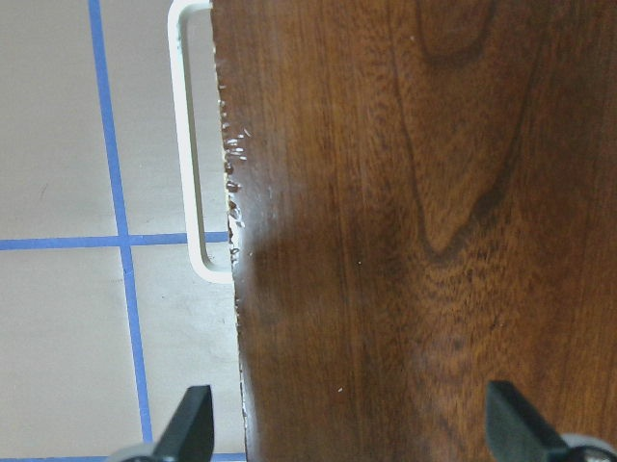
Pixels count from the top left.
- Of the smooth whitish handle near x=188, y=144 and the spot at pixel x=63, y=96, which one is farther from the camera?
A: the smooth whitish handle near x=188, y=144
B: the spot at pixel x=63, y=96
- B
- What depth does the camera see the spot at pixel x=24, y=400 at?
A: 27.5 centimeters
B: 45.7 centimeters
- B
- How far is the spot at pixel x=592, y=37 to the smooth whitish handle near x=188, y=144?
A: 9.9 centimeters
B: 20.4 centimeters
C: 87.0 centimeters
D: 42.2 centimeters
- B
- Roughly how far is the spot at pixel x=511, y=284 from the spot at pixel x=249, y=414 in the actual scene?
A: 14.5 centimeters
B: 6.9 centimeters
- A
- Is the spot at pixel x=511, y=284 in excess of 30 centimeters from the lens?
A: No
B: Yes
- A
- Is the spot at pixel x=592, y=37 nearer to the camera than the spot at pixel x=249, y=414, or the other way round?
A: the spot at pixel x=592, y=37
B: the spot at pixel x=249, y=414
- A
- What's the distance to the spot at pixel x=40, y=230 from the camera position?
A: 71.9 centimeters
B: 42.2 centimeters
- B
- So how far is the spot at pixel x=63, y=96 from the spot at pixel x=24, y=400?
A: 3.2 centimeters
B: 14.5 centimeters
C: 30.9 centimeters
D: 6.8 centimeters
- C
